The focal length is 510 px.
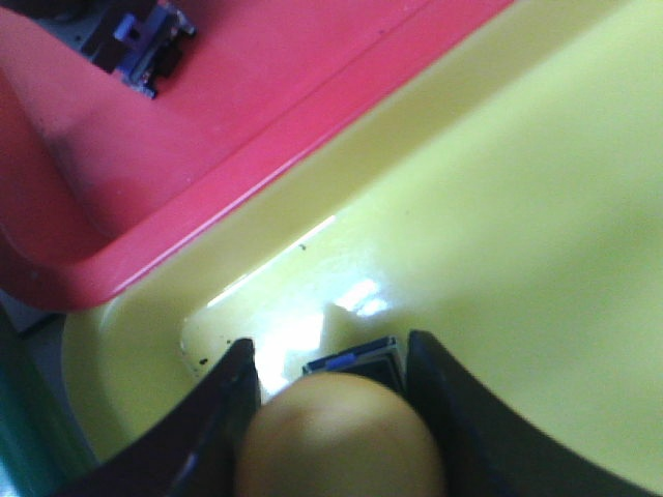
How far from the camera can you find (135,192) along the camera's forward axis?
184 millimetres

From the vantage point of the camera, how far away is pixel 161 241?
0.483ft

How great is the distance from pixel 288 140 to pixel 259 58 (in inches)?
2.10

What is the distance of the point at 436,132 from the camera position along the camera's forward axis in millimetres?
163

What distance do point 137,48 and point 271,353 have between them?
0.107m

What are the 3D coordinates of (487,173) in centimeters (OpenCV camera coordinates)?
(5.1, -2.0, 16.2)

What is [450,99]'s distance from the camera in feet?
0.504

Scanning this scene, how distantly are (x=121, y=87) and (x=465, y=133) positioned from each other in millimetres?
124

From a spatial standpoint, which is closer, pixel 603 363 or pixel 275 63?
pixel 603 363

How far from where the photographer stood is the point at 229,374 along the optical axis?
0.308 ft

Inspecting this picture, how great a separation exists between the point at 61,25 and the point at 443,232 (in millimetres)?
128

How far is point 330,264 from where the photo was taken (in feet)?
0.558

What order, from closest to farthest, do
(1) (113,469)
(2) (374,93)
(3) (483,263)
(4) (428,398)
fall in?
(1) (113,469)
(4) (428,398)
(2) (374,93)
(3) (483,263)

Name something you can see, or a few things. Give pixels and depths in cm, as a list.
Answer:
- yellow button (336, 440): 8.5 cm
- yellow tray (518, 207): 16.0 cm

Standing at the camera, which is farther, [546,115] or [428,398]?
[546,115]

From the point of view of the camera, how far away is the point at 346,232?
0.559ft

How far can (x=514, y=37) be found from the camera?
5.75 inches

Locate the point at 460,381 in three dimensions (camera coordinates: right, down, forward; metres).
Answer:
(0.023, 0.025, 0.090)
